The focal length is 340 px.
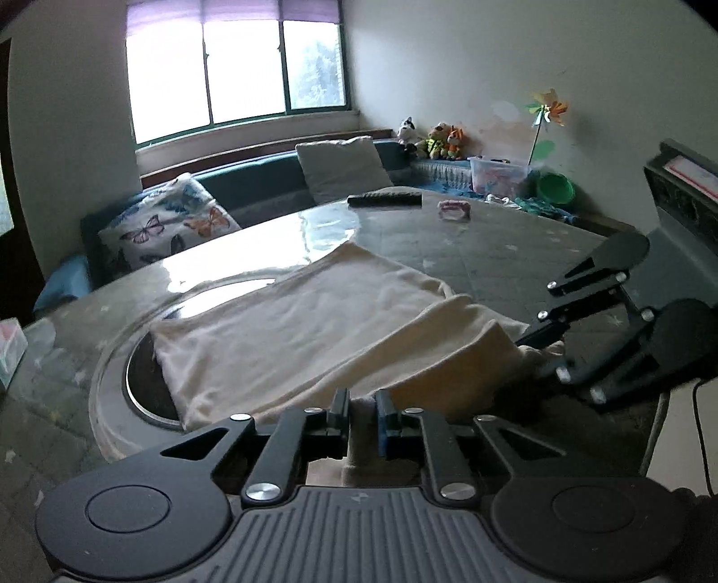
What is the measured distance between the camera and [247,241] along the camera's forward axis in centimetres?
56.1

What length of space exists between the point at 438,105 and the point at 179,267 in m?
2.423

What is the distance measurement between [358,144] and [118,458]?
7.381 ft

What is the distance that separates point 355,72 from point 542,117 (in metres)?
1.974

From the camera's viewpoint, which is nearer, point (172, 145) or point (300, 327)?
point (300, 327)

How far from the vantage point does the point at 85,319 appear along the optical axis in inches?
14.89

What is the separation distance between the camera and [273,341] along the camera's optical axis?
30.2 centimetres

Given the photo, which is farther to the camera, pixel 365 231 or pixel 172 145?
pixel 172 145

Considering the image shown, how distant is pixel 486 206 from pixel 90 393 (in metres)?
0.740

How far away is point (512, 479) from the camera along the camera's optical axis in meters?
0.060

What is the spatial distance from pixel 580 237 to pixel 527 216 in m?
0.132

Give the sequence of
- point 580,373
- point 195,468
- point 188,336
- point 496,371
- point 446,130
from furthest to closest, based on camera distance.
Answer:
point 446,130
point 188,336
point 496,371
point 580,373
point 195,468

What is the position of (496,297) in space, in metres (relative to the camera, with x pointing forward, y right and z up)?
(0.339, 0.146, 0.021)

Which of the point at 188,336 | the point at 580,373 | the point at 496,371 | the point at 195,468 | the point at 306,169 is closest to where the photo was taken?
the point at 195,468

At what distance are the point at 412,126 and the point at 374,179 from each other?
737 mm

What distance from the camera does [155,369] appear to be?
0.284 meters

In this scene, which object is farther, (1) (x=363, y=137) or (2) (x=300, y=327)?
(1) (x=363, y=137)

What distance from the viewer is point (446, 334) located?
27.0 centimetres

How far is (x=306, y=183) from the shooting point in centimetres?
198.1

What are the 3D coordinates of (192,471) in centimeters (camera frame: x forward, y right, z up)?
(6.2, -3.8, -3.5)

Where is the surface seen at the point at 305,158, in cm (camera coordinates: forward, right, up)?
(191.5, -35.1, 99.3)

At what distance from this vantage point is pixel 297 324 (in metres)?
0.324

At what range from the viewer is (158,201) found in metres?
1.379
